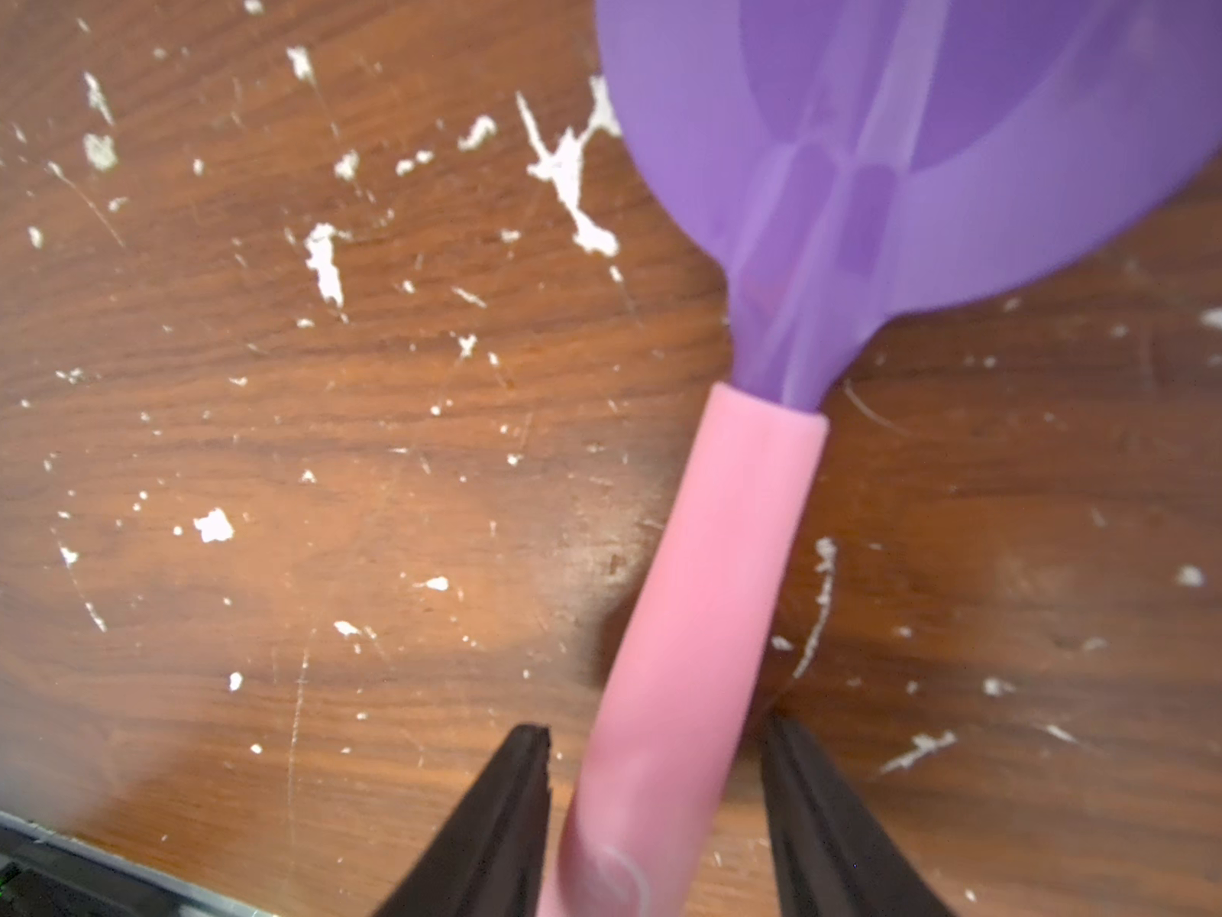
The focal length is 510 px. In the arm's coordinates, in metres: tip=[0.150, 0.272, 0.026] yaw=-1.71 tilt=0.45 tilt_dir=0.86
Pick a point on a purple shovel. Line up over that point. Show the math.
Purple shovel: at (770, 445)
Spot straight below the gripper: (660, 758)
Offset right in the picture ≈ 0.017 m
Offset up in the picture ≈ 0.057 m
Picture right, in the arm's axes = (cos(yaw), sin(yaw)) = (cos(-1.71), sin(-1.71)) = (-0.139, -0.990)
Picture up, in the arm's axes = (-sin(yaw), cos(yaw)) = (0.990, -0.139)
Move = offset right * picture right + offset up * picture up = 0.017 * (-0.139, -0.990) + 0.057 * (0.990, -0.139) = (0.054, -0.025) m
New position = tip + move = (0.150, 0.272) + (0.054, -0.025) = (0.204, 0.247) m
Distance to move = sqrt(0.054^2 + (-0.025)^2) = 0.060 m
Already lined up (within 0.02 m)? 0.060 >= 0.02, so no
